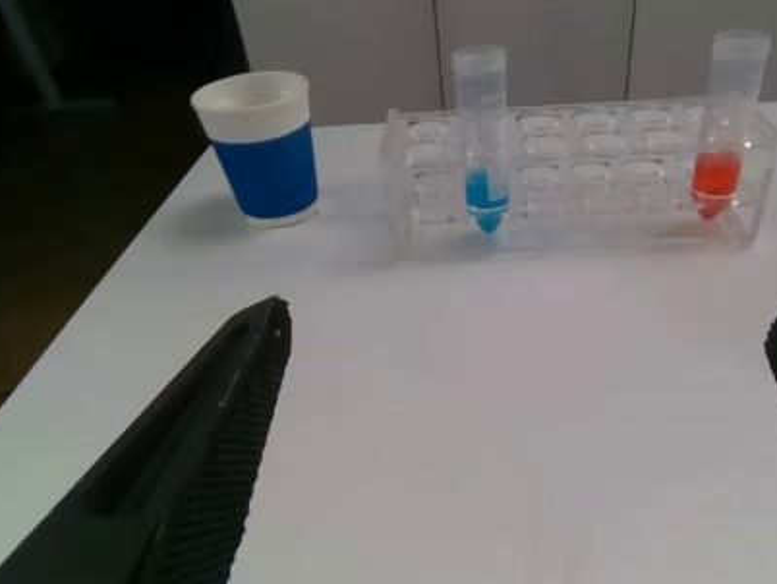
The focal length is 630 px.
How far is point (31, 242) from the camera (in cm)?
200.2
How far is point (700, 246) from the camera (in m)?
0.411
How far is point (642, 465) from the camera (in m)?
0.282
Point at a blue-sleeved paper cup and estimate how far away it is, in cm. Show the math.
Position in the image: (269, 175)
Opposite edges: (248, 74), (262, 225)
Size in pixels = √((262 - 248)² + (225 - 74)²) = 152 px
Physical size ≈ 10.6 cm
Distance from the camera = focal length × physical size / size in pixels = 630 × 10.6 / 152 = 43.9 cm
